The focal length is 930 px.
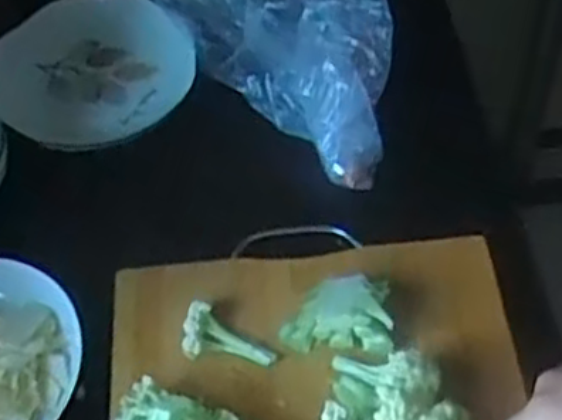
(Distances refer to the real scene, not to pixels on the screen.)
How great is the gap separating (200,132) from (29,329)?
11.06 inches

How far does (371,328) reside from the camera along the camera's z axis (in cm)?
64.7

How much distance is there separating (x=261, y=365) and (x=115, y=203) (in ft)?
1.18

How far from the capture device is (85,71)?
85.7cm

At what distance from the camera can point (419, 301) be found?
690 millimetres

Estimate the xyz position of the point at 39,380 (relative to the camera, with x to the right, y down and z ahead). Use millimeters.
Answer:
(-171, 120, 665)

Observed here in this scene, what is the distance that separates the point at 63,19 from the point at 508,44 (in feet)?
2.17

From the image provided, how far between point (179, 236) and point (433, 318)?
373mm

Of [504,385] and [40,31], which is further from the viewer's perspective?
[40,31]

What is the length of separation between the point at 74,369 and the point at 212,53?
1.004 feet

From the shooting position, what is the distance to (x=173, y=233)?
982mm

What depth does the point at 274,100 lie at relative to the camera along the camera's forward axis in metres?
0.78

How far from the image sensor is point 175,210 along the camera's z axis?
0.96m

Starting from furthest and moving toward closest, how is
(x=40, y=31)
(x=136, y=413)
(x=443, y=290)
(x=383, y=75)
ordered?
1. (x=40, y=31)
2. (x=383, y=75)
3. (x=443, y=290)
4. (x=136, y=413)

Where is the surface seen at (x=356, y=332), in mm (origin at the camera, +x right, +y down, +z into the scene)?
(53, 85, 651)

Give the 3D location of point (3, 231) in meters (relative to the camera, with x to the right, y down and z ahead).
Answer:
(-0.291, 0.023, 0.975)

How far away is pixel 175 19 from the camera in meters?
0.83

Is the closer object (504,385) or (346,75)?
(504,385)

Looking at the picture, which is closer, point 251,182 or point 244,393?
point 244,393

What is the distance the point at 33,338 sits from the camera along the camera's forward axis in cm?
68.0

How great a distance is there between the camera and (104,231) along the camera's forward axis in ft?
3.23

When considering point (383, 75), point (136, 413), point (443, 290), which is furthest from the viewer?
point (383, 75)

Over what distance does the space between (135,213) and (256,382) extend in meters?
0.36
